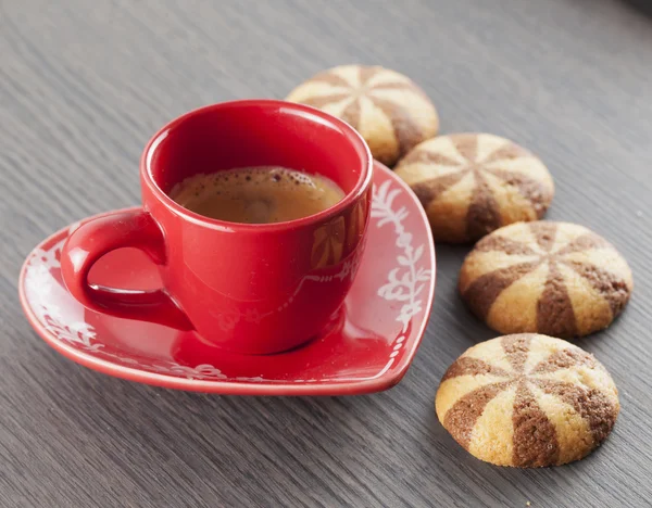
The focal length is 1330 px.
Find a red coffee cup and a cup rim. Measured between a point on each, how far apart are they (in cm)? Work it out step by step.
Red coffee cup: at (226, 254), depth ≈ 35.6 cm
Cup rim: at (258, 227), depth ≈ 35.1 cm
Difference in the image plane ≈ 1.1 cm
Depth difference = 35.6 − 35.1 = 0.5 cm
Total distance = √(difference in the image plane² + depth difference²) = √(1.1² + 0.5²) = 1.2 cm
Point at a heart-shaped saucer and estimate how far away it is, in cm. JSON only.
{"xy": [296, 371], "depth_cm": 37.7}
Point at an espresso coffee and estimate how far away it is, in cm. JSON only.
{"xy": [256, 194], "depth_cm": 40.1}
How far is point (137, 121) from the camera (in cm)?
50.0
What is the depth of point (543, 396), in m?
0.36
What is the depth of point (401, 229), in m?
0.42
